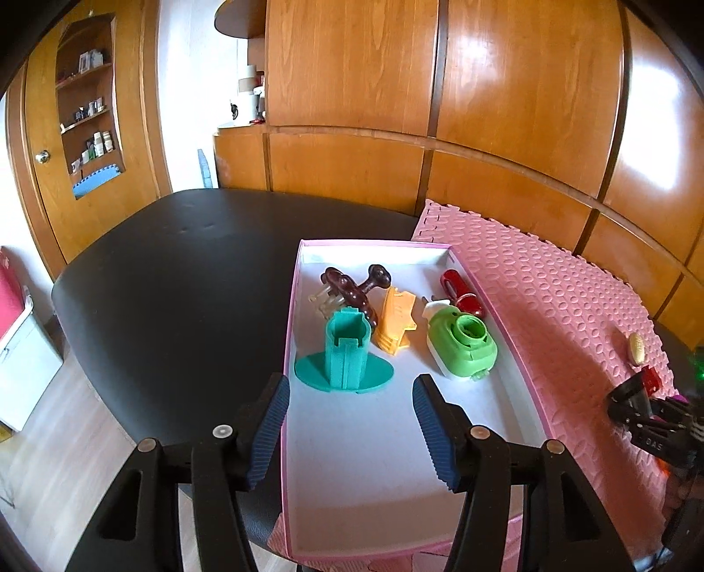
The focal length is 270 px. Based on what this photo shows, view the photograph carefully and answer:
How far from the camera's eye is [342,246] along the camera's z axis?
30.5 cm

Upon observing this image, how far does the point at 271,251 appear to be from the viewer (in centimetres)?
40.3

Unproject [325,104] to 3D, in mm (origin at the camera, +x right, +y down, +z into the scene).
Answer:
(-52, -425, 451)

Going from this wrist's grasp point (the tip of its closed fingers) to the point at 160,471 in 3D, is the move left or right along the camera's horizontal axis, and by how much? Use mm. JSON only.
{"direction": "left", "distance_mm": 56}

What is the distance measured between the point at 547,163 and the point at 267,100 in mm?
621

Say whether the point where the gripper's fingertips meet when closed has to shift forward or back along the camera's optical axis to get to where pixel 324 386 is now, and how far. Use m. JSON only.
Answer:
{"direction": "forward", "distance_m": 0.068}

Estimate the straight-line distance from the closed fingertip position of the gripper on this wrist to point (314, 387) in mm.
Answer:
81

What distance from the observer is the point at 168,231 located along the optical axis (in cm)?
47.4

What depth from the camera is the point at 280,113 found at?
49.2 cm

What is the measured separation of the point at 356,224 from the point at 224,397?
1.215ft

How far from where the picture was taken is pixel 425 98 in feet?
1.252

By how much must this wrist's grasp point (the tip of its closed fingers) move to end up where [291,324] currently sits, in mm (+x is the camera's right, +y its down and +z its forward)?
(-46, -21, 82)

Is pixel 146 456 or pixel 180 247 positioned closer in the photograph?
pixel 146 456

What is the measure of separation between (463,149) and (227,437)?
557 millimetres

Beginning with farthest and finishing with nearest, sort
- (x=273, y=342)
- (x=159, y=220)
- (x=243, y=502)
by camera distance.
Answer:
(x=159, y=220) → (x=273, y=342) → (x=243, y=502)

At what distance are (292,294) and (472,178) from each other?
0.438 metres

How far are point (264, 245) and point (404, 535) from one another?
1.377 ft

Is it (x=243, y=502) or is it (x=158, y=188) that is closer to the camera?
(x=243, y=502)

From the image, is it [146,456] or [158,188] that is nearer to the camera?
[146,456]

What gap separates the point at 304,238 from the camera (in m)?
0.433

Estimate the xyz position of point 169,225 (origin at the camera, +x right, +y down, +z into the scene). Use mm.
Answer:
(-413, -187, 497)

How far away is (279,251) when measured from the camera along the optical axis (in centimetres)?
40.3

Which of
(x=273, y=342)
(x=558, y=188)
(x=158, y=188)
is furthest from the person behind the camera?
(x=158, y=188)

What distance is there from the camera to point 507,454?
0.062 meters

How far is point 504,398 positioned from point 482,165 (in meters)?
0.437

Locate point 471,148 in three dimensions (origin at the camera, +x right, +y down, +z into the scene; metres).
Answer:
(0.232, -0.305, 0.418)

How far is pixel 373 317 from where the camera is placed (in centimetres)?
20.9
